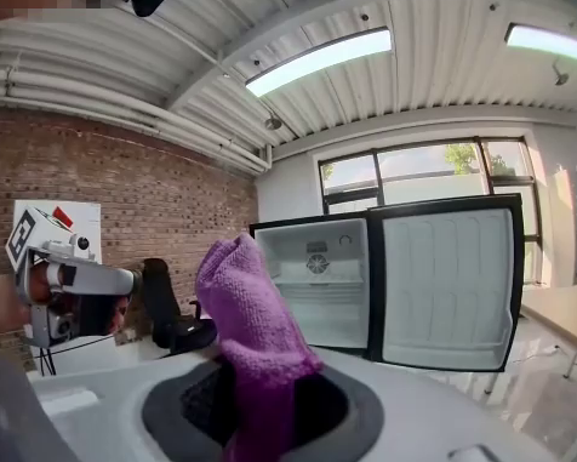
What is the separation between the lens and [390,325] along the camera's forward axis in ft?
1.419

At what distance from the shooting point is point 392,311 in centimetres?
43.6

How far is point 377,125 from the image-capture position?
2.360 metres

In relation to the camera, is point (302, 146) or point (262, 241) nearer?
point (262, 241)

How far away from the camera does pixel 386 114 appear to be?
230.1cm

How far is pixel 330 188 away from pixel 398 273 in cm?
277.2

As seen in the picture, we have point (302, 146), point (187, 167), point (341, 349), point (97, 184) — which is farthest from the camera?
point (302, 146)

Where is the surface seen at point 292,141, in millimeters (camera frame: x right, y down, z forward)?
(92, -1473, 2926)

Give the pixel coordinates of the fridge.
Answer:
[319,280]

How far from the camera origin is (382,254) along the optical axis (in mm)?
460

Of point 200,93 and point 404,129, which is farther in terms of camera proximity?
point 404,129

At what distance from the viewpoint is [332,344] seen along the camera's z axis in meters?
0.555

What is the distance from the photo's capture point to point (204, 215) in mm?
2216

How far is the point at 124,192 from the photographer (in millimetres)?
1342

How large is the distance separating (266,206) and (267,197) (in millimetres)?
174

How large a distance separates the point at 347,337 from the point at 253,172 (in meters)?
3.022

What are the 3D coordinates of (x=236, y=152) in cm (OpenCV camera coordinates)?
(-68.5, -110.4, 240.7)

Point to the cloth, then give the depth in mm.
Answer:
(252,313), 79 mm

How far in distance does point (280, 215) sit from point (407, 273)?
2779mm
